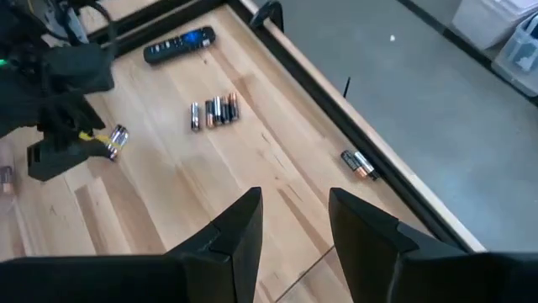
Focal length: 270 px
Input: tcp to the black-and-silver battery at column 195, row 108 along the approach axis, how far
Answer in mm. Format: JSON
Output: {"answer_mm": 366}
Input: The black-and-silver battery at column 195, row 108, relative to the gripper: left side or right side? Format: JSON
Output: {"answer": "left"}
